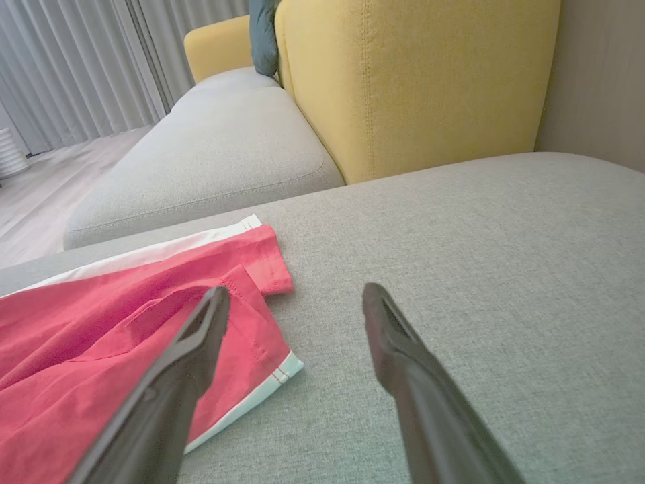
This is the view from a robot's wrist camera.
Report the point-to-point distance between pixel (381,468) and the yellow backrest at (418,81). Tell me briefly.
Straight-line distance, pixel (381,468) to the yellow backrest at (418,81): 19.3 inches.

Measure how far pixel (1,187) and pixel (594,107) are from each other. Answer in a sentence.
Pixel (1,187) and pixel (594,107) sit about 137.0 inches from each other.

please estimate depth for pixel (594,107)
Answer in a sentence.
In this image, the depth of pixel (594,107) is roughly 19.7 inches.

What distance is the yellow backrest at (418,81) from the camera at? Answer in a sentence.
The yellow backrest at (418,81) sits 19.5 inches from the camera.

